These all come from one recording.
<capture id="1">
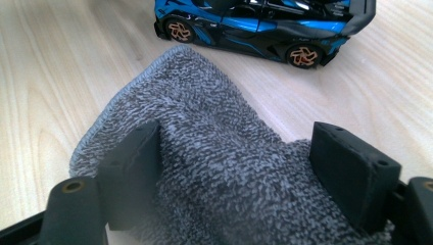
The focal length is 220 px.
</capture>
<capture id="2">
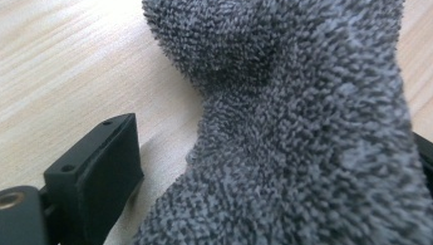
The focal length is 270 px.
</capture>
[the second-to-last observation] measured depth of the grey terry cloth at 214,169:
8.4 centimetres
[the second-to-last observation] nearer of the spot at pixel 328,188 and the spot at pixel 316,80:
the spot at pixel 328,188
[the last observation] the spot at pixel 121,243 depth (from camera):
8.9 centimetres
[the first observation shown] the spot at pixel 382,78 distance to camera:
14.7 centimetres
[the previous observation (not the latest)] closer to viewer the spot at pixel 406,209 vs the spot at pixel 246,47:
the spot at pixel 406,209
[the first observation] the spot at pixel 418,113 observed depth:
13.5 centimetres
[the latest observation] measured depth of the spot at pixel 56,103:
11.7 centimetres
